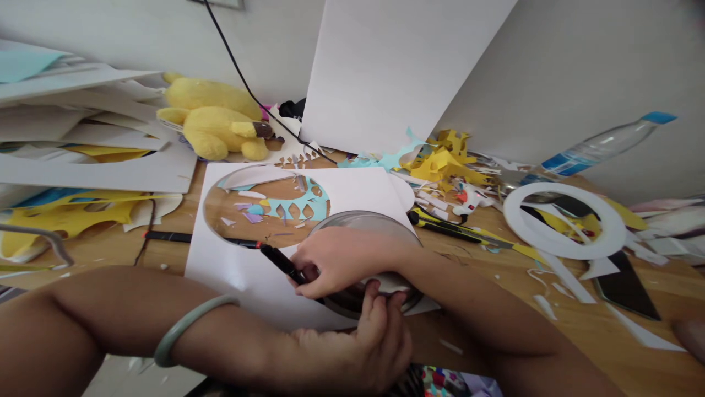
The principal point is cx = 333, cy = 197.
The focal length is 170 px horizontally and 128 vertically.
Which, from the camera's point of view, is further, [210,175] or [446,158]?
[446,158]

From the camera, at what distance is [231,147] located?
357 millimetres

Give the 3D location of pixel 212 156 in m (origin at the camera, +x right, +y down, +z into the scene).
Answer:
(-0.217, -0.098, 0.312)

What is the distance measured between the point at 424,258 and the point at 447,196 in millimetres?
287

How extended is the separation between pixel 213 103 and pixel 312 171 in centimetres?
25.1

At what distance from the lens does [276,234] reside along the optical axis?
0.890 feet

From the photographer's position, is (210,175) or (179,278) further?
(210,175)

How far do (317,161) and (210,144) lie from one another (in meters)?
0.204

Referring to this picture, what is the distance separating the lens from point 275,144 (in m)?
0.446

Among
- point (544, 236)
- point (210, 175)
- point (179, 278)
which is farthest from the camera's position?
point (544, 236)

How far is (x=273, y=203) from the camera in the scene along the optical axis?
308 millimetres

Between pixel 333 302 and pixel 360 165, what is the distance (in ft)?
1.022

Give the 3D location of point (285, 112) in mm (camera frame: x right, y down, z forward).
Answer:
(-116, -268, 412)

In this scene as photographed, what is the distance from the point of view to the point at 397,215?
0.310 meters

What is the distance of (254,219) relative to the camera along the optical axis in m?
0.284

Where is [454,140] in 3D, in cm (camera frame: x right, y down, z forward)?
(27.7, -17.7, 40.3)

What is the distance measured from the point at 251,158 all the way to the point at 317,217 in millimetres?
216

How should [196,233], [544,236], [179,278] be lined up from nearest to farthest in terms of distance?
[179,278], [196,233], [544,236]

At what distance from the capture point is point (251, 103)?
376 mm

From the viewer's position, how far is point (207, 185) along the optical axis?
10.74 inches

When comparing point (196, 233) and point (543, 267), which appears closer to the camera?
point (196, 233)

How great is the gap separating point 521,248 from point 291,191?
0.437m

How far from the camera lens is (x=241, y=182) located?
0.323 meters
